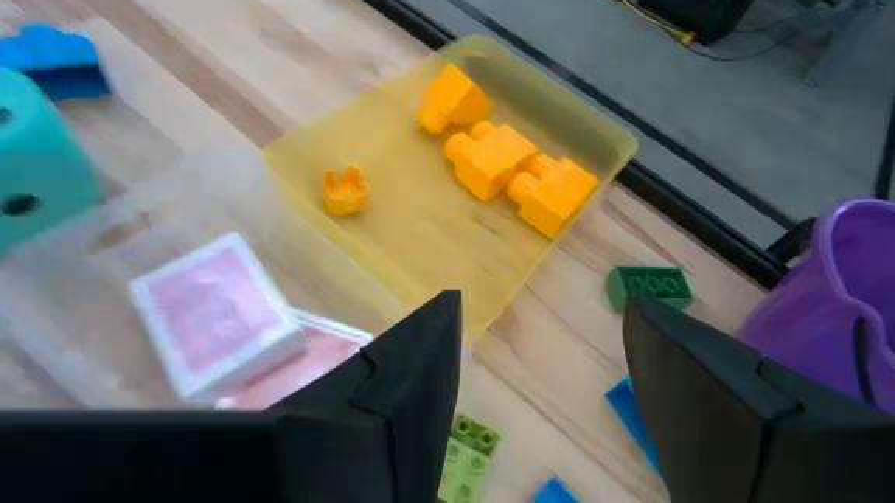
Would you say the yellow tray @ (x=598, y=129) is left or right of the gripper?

Right.

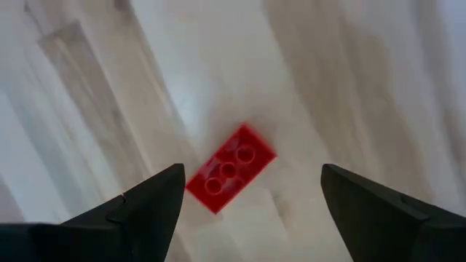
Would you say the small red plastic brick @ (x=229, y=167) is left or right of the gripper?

Left.

